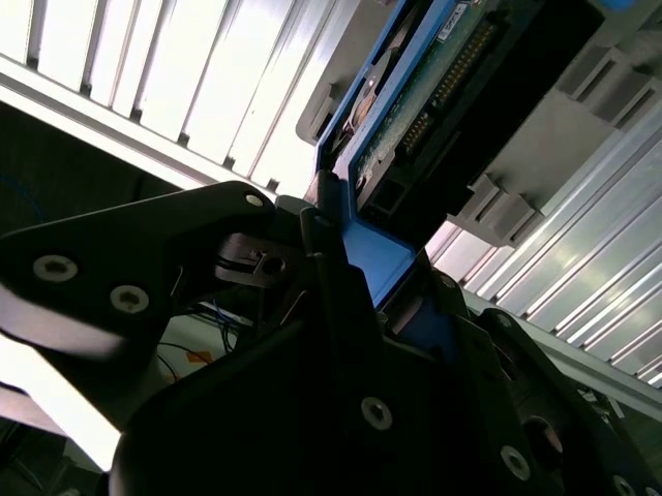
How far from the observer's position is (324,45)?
0.943 feet

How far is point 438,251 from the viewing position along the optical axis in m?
0.372

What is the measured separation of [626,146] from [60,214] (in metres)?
1.516

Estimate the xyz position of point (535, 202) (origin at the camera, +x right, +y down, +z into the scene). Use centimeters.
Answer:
(16.8, -3.6, 33.4)

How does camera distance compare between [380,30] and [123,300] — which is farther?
[380,30]

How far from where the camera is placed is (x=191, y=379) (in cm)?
6.6

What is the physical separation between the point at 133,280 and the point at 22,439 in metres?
2.611

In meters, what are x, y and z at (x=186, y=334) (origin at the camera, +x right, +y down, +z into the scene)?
(-0.490, 0.302, 1.394)

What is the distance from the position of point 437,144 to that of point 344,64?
198 millimetres

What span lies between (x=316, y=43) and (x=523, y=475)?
0.288m

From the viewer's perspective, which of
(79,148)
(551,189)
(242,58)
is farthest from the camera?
(79,148)

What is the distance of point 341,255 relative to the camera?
0.349ft

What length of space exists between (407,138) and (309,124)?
0.201m

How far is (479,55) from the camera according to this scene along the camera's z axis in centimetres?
10.5

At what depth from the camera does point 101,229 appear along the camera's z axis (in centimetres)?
8.2

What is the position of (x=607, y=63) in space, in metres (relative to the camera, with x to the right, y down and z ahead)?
(0.177, -0.117, 0.258)

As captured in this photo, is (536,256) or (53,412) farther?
(536,256)

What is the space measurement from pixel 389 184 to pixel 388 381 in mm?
68

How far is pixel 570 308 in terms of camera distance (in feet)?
1.301

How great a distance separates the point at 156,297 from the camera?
73 millimetres

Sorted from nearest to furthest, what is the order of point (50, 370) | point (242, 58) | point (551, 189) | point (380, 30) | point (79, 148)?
point (50, 370) < point (380, 30) < point (242, 58) < point (551, 189) < point (79, 148)

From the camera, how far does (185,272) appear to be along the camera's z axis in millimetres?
96
